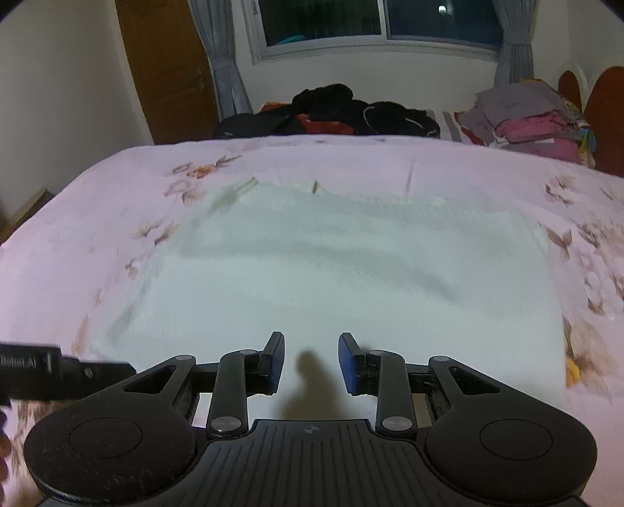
Q1. The cloth seen at column 350, row 280 is how far from the camera? A rough figure will do.
A1. 24 centimeters

Q2. what is distance between the cloth seen at column 350, row 280 and the bed seen at column 98, row 217
A rough figure will do.
A2. 48 centimeters

Q3. How far off is the spot at column 325, row 88 from whoever took this picture? A rough figure will do.
A3. 134 centimeters

Q4. Which is farther out, the spot at column 129, row 208 or the spot at column 139, row 357?
A4. the spot at column 129, row 208

Q5. How much extra distance from the camera does the bed seen at column 98, row 217 have compared with the spot at column 550, row 217? A rough figure will do.
A5. 15 centimeters

